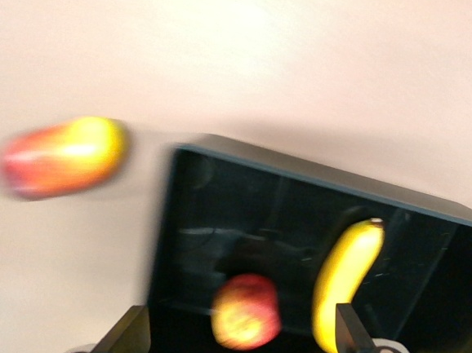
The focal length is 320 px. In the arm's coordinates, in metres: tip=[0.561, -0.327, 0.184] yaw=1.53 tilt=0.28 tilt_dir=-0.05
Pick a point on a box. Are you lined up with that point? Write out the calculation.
Box: pixel (249, 209)
Spot straight below the gripper: (253, 187)
Gap right in the picture: about -0.006 m
Gap up in the picture: about -0.025 m
Picture right, in the arm's axes = (cos(yaw), sin(yaw)) = (cos(1.53), sin(1.53)) = (0.041, 0.999)
Picture up, in the arm's axes = (-sin(yaw), cos(yaw)) = (-0.999, 0.041)
Move = gap right * picture right + gap up * picture up = -0.006 * (0.041, 0.999) + (-0.025) * (-0.999, 0.041) = (0.025, -0.007) m
Target = tip + move = (0.561, -0.327) + (0.025, -0.007) = (0.586, -0.334) m
Length of the move = sqrt(0.025^2 + (-0.007)^2) = 0.026 m
Lined up (within 0.02 m)? 0.026 >= 0.02, so no
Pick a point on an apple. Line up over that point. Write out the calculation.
Apple: pixel (246, 322)
Spot straight below the gripper: (253, 187)
Gap right in the picture: about -0.011 m
Gap up in the picture: about -0.129 m
Picture right, in the arm's axes = (cos(yaw), sin(yaw)) = (cos(1.53), sin(1.53)) = (0.041, 0.999)
Picture up, in the arm's axes = (-sin(yaw), cos(yaw)) = (-0.999, 0.041)
Move = gap right * picture right + gap up * picture up = -0.011 * (0.041, 0.999) + (-0.129) * (-0.999, 0.041) = (0.128, -0.016) m
Target = tip + move = (0.561, -0.327) + (0.128, -0.016) = (0.689, -0.343) m
Length of the move = sqrt(0.128^2 + (-0.016)^2) = 0.129 m
Lined up to begin with (within 0.02 m)? 0.129 >= 0.02, so no
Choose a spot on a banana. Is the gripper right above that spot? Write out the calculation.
Banana: pixel (354, 253)
Spot straight below the gripper: (253, 187)
Gap right in the picture: about 0.104 m
Gap up in the picture: about -0.063 m
Picture right, in the arm's axes = (cos(yaw), sin(yaw)) = (cos(1.53), sin(1.53)) = (0.041, 0.999)
Picture up, in the arm's axes = (-sin(yaw), cos(yaw)) = (-0.999, 0.041)
Move = gap right * picture right + gap up * picture up = 0.104 * (0.041, 0.999) + (-0.063) * (-0.999, 0.041) = (0.067, 0.101) m
Target = tip + move = (0.561, -0.327) + (0.067, 0.101) = (0.628, -0.226) m
Length of the move = sqrt(0.067^2 + 0.101^2) = 0.121 m
Lined up (within 0.02 m)? 0.121 >= 0.02, so no
